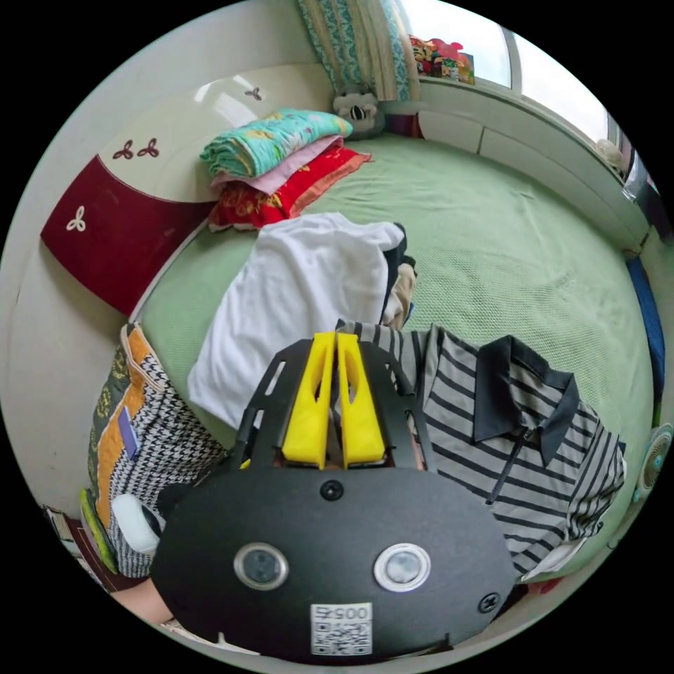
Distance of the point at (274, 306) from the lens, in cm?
27.0 cm.

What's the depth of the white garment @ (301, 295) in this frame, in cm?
I'd say 26.3 cm.

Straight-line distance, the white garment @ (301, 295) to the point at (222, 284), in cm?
I'd say 36.7 cm.

